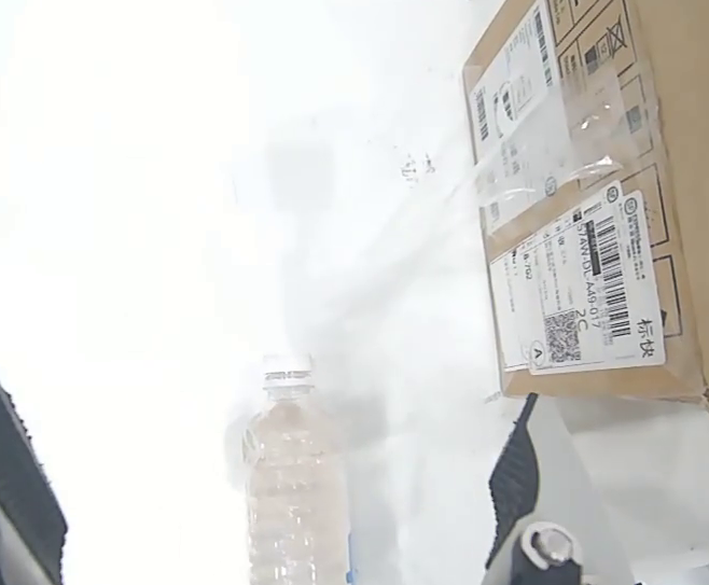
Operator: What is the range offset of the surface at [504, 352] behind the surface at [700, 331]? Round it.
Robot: 6 in
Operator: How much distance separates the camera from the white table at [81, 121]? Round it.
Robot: 13 in
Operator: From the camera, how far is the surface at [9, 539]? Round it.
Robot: 3 in
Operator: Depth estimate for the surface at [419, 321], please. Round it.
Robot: 14 in
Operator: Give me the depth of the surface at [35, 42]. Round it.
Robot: 14 in
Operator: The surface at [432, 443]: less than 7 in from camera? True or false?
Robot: false
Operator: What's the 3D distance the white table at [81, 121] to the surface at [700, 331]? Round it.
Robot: 14 in
